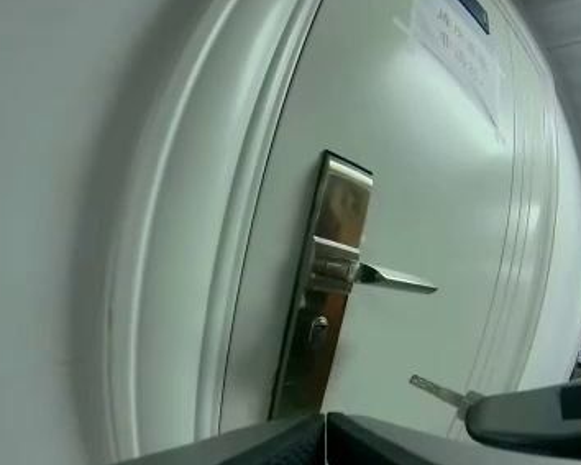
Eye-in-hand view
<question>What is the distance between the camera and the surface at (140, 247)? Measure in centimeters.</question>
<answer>18.4 centimeters</answer>
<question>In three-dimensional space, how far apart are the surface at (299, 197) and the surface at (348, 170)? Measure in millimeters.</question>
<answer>69 millimeters</answer>
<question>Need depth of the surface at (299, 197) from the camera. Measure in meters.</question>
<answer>0.271 meters</answer>
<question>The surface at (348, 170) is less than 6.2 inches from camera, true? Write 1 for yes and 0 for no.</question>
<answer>0</answer>
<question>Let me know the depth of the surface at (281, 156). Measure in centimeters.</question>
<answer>26.4 centimeters</answer>
